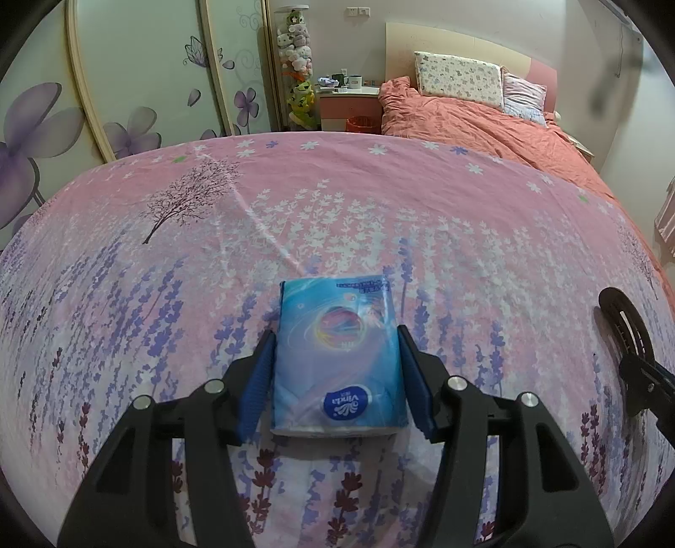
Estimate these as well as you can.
> Planning a pinch grasp: is the blue tissue pack narrower than the 0.04 meters finger gap? (Y/N)
N
> Please compute the straight-line distance between the pink flowered cloth near (337, 202) and the nightstand near (346, 100). Use m. Roughly is fine.
roughly 1.75 meters
> How far into the scene is the pink flowered cloth, counting from the camera, in m? Roughly is fine.
roughly 0.20 meters
> checking depth order, the nightstand or the blue tissue pack nearer the camera?
the blue tissue pack
> Range to the small red bin, in m? Roughly is fine.
roughly 1.61 meters
